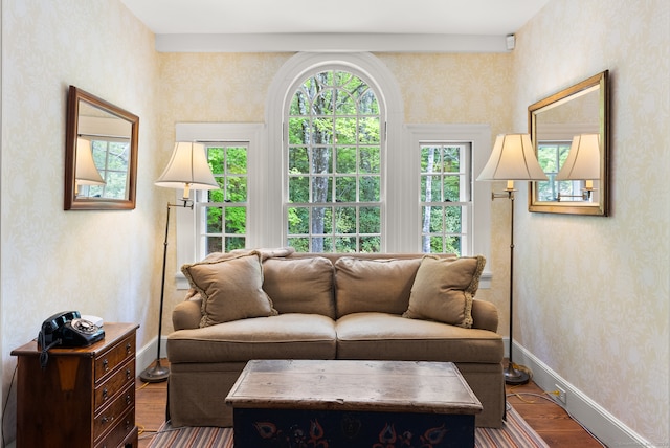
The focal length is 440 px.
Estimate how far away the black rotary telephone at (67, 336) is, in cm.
194.1
